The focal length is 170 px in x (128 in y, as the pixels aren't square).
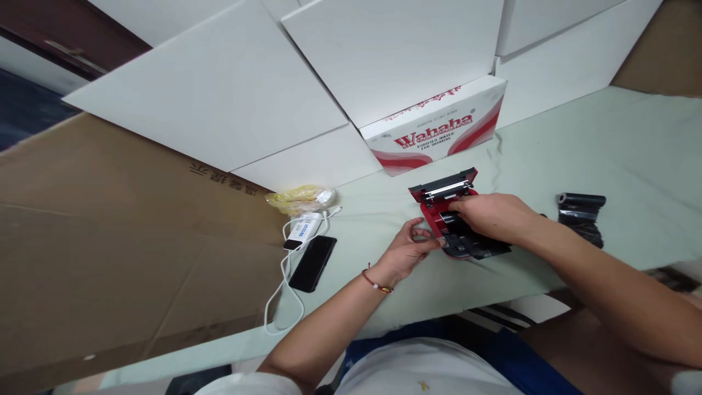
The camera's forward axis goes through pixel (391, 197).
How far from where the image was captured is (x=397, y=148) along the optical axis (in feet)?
1.439

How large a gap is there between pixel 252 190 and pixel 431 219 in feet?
1.674

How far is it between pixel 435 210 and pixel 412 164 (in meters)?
0.223

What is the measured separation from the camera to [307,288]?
0.422 m

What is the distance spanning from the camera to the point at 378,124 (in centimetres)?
40.6

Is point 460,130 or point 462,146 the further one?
point 462,146

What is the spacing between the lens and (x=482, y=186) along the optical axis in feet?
1.436

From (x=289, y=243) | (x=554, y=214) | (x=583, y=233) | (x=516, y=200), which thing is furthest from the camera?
(x=289, y=243)

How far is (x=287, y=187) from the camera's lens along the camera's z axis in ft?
1.778

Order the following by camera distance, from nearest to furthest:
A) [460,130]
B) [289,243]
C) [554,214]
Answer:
[554,214], [460,130], [289,243]

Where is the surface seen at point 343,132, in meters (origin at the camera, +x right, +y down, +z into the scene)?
(-0.117, -0.210, 0.420)

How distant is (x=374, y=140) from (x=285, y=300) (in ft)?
1.816

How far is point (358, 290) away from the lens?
0.258m

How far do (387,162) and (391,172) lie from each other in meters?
0.059

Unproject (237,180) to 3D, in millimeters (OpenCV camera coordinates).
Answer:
(-415, -61, 466)

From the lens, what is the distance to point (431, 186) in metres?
0.298

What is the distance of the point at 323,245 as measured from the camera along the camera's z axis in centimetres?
47.8

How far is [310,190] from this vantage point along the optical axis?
0.526 metres

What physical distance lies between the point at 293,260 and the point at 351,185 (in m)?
0.334

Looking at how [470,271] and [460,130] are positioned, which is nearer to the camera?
[470,271]

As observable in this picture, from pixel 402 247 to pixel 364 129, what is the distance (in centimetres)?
35.8

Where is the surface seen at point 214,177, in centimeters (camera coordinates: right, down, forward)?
(-41.9, -6.3, 41.0)
